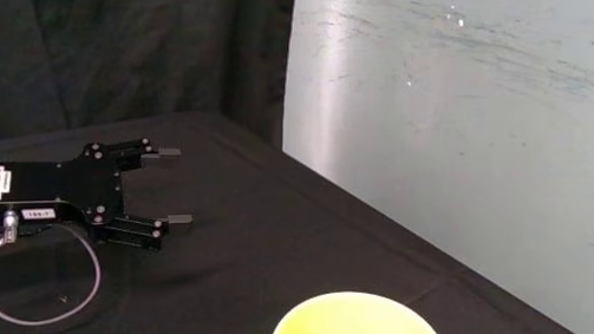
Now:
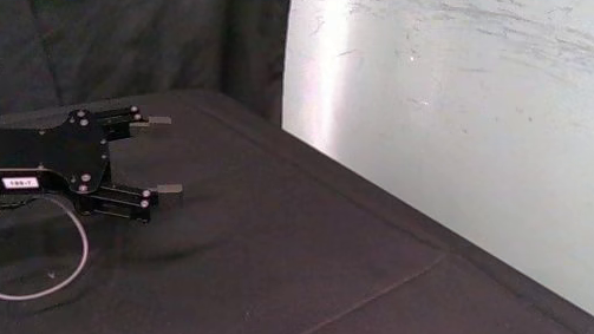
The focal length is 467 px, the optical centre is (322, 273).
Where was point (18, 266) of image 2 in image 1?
[31, 290]
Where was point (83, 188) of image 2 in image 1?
[98, 219]
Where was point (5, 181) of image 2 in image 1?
[24, 212]
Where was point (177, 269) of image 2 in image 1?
[185, 293]
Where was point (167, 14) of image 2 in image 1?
[172, 41]
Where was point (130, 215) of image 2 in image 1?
[142, 244]
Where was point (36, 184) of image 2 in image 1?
[53, 215]
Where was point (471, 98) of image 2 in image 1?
[467, 123]
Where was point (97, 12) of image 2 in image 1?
[105, 39]
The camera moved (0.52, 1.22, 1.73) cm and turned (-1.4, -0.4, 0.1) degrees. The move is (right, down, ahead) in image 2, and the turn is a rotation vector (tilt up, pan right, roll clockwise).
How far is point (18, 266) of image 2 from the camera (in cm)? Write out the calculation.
Match in image 1: (31, 290)
Lens distortion: small
With the camera's turn undone = (31, 290) rotated by (1.4, 0.4, -0.1) degrees = (36, 279)
Shift in x = 36 - 18 = 18 px
Pixels from centre = 36 - 322 = -286 px
Depth = (focal length * move right - pixels from centre * move ahead) / shift = (467 * 0.52 - (-286) * 1.73) / 18 = (242.84 - (-494.78)) / 18 = 737.62 / 18 = 41.0 cm
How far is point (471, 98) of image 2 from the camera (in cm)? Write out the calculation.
Match in image 1: (467, 123)
Lens distortion: small
With the camera's turn undone = (467, 123) rotated by (1.4, 0.4, -0.1) degrees = (472, 110)
Shift in y = 110 - 98 = 12 px
Pixels from centre = 110 - 273 = -163 px
Depth = (focal length * move down - pixels from centre * move ahead) / shift = (467 * 1.22 - (-163) * 1.73) / 12 = (569.74 - (-281.99)) / 12 = 851.73 / 12 = 71.0 cm
